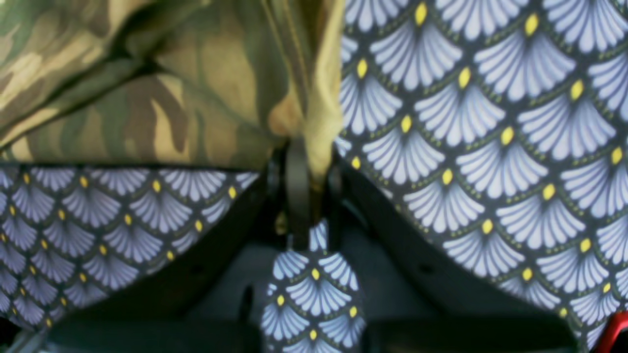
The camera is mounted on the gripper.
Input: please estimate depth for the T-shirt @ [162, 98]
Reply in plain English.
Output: 4 in, roughly.
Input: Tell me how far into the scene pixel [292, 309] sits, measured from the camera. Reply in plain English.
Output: It's roughly 6 in from the lens.
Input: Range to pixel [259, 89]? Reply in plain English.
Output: Somewhere near 4 in.
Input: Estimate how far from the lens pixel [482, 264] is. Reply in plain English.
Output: It's roughly 5 in from the lens.
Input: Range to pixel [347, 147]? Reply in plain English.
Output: Its depth is about 5 in.
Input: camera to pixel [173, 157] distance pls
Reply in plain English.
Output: Looks like 5 in.
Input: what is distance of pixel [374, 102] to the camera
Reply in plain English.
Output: Roughly 4 in from the viewpoint.
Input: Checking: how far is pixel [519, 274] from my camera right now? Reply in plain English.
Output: Pixel [519, 274] sits about 5 in away.
